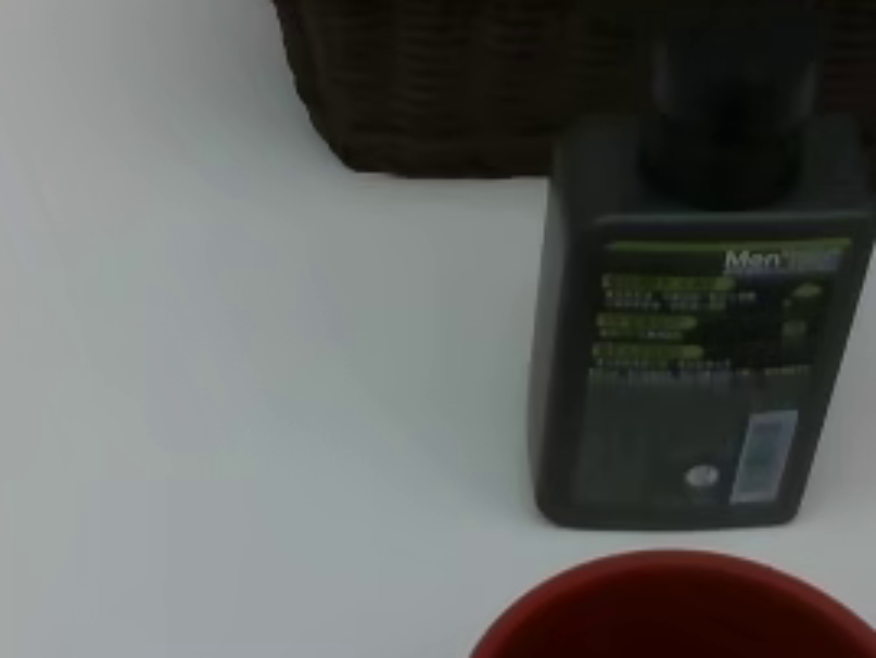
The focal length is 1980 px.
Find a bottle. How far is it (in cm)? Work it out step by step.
Location: (714, 216)
Endpoints: (543, 242), (865, 272)
Span in the image = sqrt((865 - 543)^2 + (272 - 242)^2) = 323 px
Real span ≈ 6.7 cm
Distance = focal length * real span / span in the image = 1980 * 6.7 / 323 = 41.1 cm
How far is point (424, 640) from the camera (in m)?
0.46
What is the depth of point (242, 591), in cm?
46.4
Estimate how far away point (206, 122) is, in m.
0.57
